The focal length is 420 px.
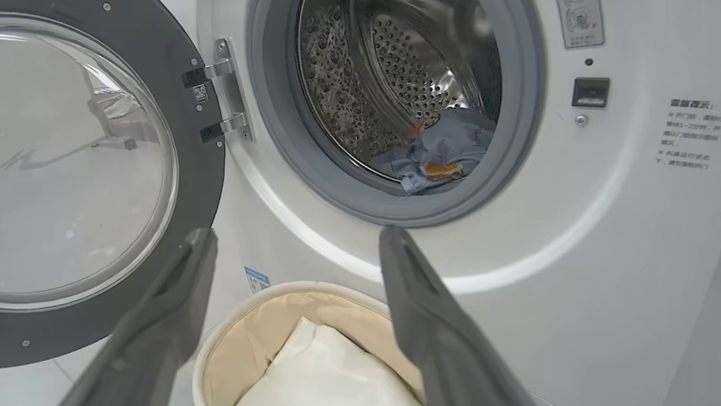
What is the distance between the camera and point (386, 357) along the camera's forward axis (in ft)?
1.76

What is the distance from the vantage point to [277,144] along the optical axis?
51.0 centimetres

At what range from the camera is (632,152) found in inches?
11.81

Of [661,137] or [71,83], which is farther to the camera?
[71,83]

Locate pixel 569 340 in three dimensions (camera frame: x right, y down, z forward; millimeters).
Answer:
(184, 122, 406)

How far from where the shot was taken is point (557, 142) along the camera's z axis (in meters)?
0.34

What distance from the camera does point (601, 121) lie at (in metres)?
0.31

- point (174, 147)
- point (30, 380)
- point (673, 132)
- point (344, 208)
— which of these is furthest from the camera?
point (30, 380)

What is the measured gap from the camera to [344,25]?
0.70 m

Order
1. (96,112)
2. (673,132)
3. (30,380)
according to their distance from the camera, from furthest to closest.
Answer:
(30,380) → (96,112) → (673,132)

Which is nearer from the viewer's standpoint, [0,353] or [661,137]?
[661,137]

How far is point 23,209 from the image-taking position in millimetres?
365

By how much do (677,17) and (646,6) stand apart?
17mm

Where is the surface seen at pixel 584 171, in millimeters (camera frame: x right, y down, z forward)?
(165, -25, 334)

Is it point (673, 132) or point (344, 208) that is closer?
point (673, 132)

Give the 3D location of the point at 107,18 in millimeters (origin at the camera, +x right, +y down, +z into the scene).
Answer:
(-253, -187, 374)

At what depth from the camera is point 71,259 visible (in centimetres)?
40.2

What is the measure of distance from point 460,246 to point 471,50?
0.34 m

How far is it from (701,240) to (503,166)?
136 mm

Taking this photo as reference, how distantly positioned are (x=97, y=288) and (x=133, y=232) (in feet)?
0.23

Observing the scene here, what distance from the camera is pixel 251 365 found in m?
0.55

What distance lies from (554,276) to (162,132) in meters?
0.41

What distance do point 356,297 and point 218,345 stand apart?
0.590 feet
